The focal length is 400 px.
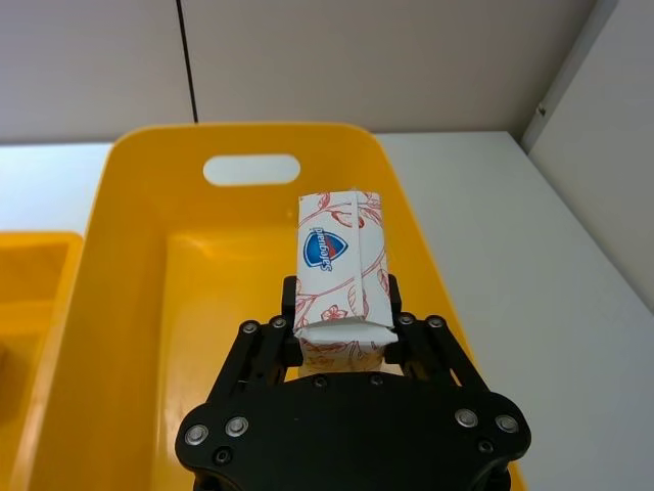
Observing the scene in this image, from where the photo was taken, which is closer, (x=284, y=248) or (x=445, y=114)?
(x=284, y=248)

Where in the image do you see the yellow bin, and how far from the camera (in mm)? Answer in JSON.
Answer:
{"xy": [153, 184], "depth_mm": 314}

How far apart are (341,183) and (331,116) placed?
0.398ft

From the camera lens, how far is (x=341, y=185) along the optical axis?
14.05 inches

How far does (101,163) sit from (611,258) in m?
0.543

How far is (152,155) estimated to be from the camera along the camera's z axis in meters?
0.292

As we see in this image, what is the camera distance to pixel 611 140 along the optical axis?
1.374 feet

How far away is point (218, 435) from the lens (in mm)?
102

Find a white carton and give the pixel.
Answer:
(340,267)

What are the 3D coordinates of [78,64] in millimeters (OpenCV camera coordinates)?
(-222, -159, 352)

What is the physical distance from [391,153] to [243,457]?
0.401 metres

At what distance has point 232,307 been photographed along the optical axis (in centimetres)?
33.3

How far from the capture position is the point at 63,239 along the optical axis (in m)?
0.270

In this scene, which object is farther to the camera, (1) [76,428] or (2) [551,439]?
(2) [551,439]

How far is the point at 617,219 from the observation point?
42.0 centimetres

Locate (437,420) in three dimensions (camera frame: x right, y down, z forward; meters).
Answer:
(0.029, 0.047, 0.105)

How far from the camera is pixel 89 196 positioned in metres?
0.377

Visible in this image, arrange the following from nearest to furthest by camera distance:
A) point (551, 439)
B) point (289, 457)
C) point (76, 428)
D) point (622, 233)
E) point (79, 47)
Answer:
1. point (289, 457)
2. point (76, 428)
3. point (551, 439)
4. point (79, 47)
5. point (622, 233)

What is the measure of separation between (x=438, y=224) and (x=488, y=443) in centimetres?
31.9
